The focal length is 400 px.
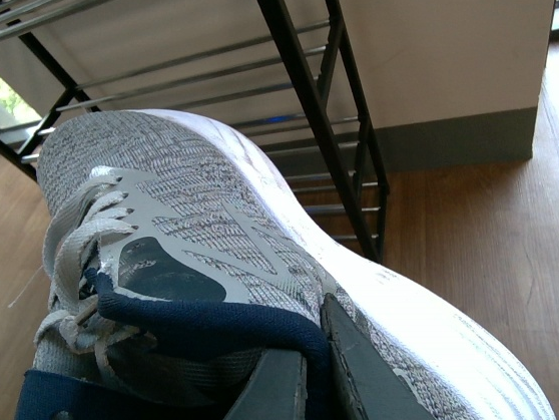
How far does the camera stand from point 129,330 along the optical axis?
3.55 inches

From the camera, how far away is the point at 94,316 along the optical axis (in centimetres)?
10.1

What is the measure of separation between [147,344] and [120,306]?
15 mm

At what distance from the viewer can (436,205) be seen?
0.703 meters

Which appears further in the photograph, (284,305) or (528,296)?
(528,296)

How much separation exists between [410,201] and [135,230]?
26.55 inches

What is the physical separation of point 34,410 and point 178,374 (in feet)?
0.138

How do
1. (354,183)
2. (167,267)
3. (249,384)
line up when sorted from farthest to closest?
1. (354,183)
2. (167,267)
3. (249,384)

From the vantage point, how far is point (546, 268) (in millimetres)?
576

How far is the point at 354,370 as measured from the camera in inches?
2.79

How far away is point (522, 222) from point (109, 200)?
664 mm

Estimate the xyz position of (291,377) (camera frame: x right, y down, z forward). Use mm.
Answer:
(2, 29, 68)

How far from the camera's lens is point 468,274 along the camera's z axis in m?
0.612

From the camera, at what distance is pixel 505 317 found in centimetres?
55.4

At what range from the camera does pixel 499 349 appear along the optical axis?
13.3cm

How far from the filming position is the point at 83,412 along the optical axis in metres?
0.099

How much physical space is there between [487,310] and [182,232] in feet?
1.906

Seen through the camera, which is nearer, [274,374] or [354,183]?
[274,374]

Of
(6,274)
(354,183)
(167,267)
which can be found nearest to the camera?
(167,267)

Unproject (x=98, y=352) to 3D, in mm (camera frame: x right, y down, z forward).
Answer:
(-46, 36, 99)

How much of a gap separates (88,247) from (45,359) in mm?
32

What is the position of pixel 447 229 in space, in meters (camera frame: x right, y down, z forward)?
(0.283, 0.032, 0.670)

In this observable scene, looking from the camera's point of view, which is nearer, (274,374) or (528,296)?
(274,374)
